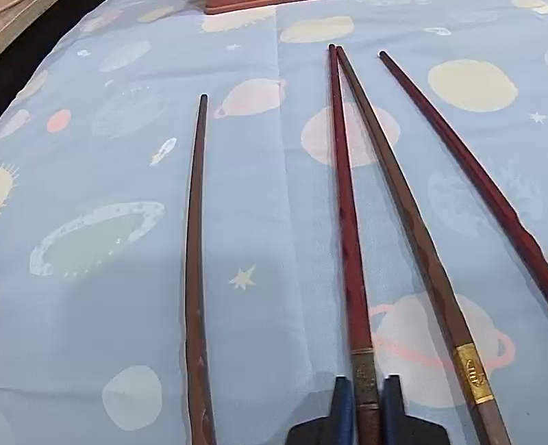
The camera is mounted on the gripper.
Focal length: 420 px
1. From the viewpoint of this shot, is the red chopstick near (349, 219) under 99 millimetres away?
No
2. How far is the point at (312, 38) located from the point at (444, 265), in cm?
19.5 centimetres
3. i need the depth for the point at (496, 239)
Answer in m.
0.148 metres
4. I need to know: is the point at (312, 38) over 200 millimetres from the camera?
Yes
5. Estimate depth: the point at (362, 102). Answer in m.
0.212 metres
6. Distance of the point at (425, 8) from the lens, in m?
0.291 metres
